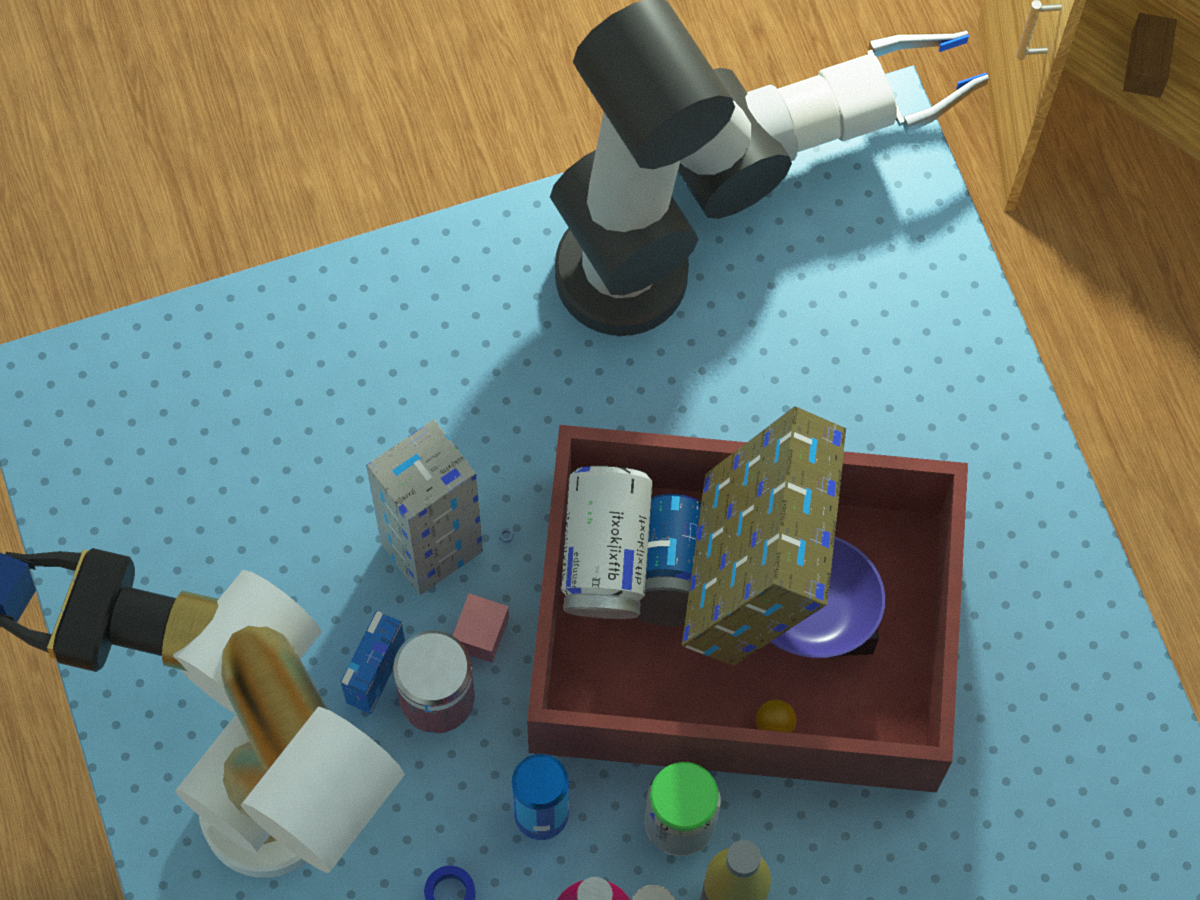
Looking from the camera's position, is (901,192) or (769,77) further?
(769,77)

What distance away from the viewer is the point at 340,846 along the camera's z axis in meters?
2.35

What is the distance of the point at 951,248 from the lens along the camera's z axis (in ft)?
9.69

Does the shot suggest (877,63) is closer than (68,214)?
Yes

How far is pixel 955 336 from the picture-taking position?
9.577 ft

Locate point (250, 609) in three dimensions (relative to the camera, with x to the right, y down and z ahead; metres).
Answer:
(-0.320, 0.146, 2.579)

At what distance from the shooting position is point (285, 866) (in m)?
2.68

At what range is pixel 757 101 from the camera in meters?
2.88

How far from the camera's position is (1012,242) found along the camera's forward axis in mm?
3665

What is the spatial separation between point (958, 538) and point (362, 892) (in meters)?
0.67

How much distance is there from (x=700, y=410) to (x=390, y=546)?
1.158 feet

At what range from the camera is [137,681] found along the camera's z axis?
2.78 metres

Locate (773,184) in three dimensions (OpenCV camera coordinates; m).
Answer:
(0.180, -0.275, 2.918)

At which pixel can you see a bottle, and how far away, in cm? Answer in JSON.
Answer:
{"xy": [737, 874], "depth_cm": 249.2}

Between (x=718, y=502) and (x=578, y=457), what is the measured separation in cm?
16.8

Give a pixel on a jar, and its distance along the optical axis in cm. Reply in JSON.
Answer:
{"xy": [606, 542], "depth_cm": 265.5}

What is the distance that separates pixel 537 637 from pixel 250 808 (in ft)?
1.35

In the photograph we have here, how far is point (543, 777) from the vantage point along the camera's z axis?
2.61m

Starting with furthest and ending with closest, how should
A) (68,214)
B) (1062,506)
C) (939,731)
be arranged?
(68,214) → (1062,506) → (939,731)
